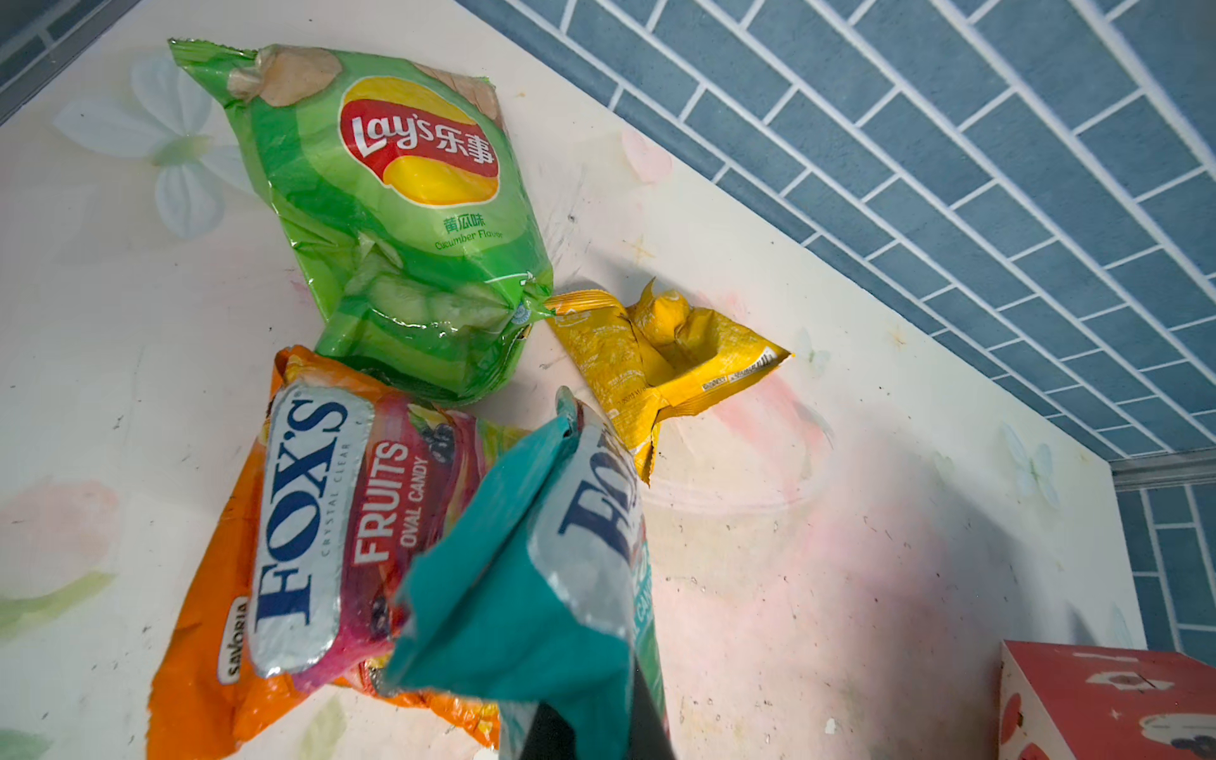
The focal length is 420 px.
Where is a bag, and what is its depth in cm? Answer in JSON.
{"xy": [377, 154], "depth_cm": 19.0}
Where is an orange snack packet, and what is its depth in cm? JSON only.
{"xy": [225, 687], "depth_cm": 12.8}
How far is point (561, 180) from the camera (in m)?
0.33
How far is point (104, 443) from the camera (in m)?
0.19
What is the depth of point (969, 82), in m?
0.31
